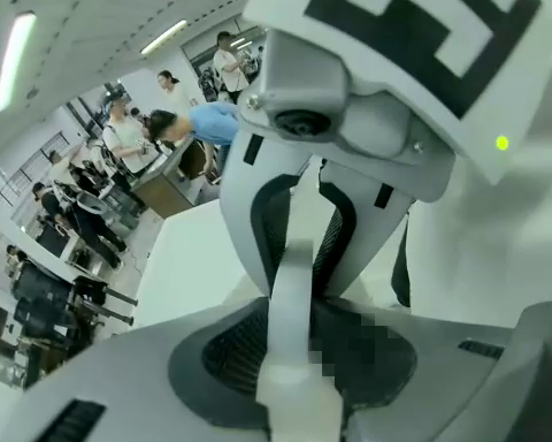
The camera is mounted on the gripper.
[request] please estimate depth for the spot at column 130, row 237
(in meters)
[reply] 2.45 m.
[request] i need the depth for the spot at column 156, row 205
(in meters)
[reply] 1.53 m.
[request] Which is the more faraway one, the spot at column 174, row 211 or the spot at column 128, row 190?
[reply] The spot at column 128, row 190.
